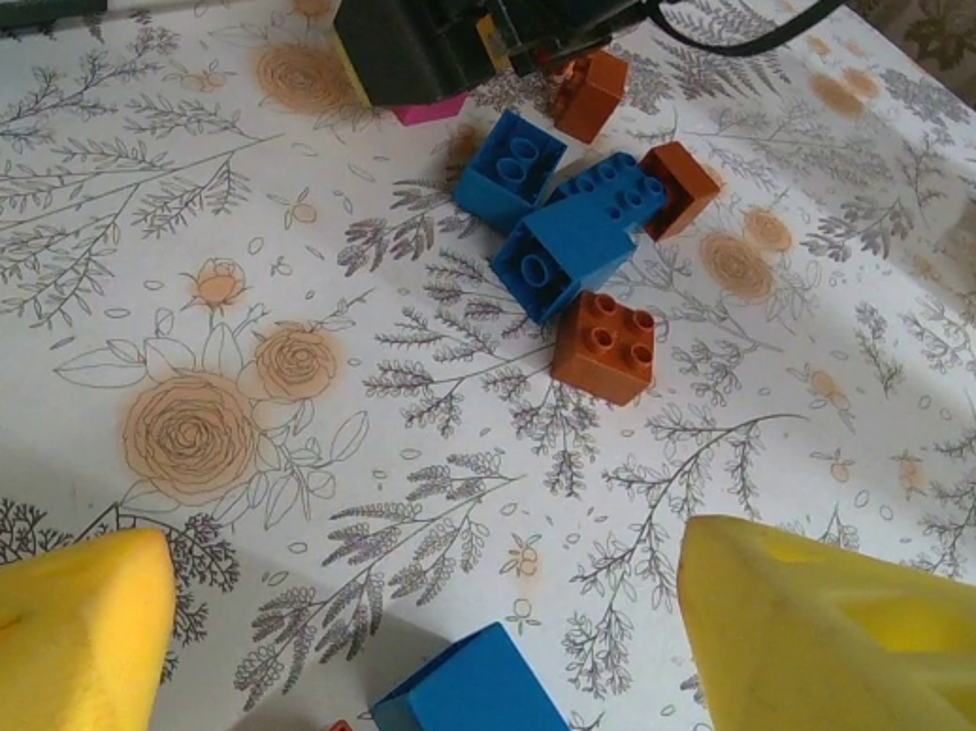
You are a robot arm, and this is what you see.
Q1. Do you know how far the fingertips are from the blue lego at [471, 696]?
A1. About 102 millimetres straight-line.

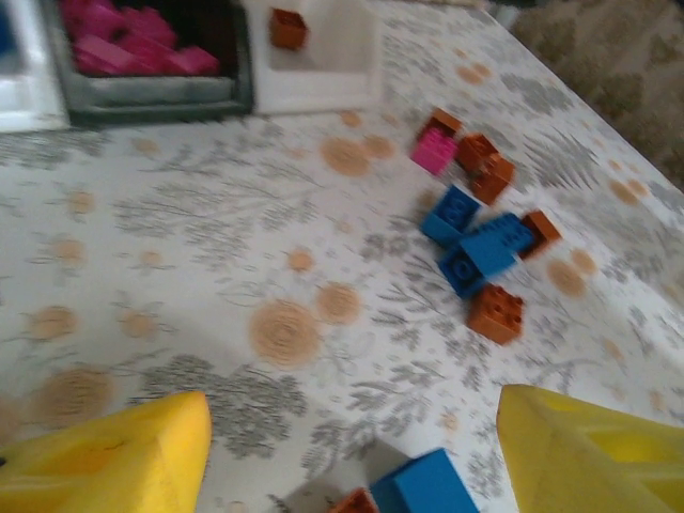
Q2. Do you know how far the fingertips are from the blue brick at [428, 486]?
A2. About 124 millimetres straight-line.

